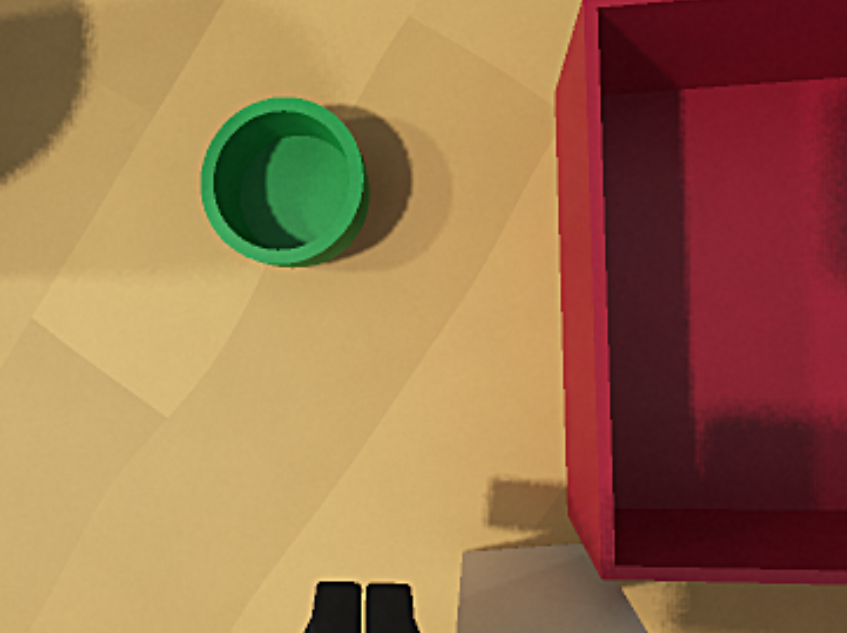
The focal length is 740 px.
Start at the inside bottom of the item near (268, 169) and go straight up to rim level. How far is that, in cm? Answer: 1.6 cm
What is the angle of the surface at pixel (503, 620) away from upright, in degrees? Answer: 0°
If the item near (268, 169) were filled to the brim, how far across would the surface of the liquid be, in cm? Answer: 3.2 cm
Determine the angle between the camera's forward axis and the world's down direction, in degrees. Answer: 5°
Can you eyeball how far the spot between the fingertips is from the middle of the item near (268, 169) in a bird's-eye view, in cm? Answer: 8.6 cm
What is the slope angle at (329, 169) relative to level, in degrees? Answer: 0°
